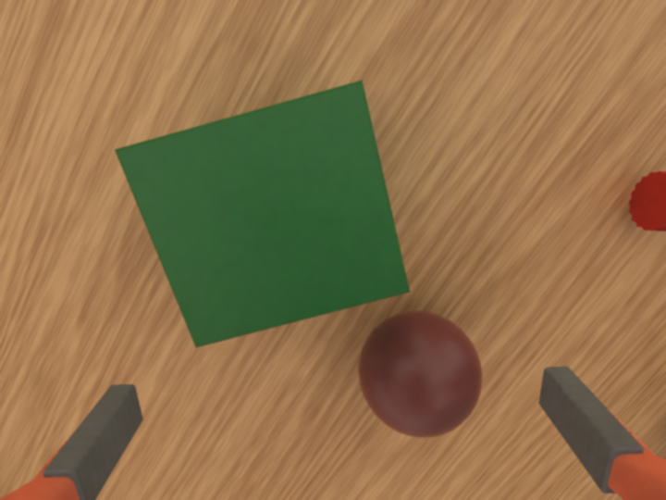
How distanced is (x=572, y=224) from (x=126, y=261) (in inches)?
6.14

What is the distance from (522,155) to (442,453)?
12.2 centimetres

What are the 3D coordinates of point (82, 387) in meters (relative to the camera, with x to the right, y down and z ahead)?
(-0.094, 0.052, 0.155)

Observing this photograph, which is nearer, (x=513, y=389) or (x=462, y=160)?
(x=462, y=160)

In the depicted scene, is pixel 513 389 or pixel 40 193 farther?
pixel 513 389

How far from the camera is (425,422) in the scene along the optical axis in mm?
118

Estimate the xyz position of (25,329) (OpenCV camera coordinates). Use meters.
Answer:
(-0.110, 0.028, 0.147)

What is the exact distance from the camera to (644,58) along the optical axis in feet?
0.42

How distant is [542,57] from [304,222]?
9.7 centimetres

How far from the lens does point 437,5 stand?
0.402ft

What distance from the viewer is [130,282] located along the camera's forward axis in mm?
144

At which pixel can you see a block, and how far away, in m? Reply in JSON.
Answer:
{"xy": [270, 214], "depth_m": 0.089}

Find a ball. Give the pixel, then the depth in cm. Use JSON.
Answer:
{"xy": [420, 374], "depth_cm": 11.6}

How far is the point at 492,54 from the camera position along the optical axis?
0.13m

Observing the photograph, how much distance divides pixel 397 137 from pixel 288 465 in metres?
0.14

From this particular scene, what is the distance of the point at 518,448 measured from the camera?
0.17m

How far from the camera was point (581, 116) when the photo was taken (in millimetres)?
133

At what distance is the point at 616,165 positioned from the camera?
0.454ft

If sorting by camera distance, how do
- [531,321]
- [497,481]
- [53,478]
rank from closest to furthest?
[53,478] < [531,321] < [497,481]
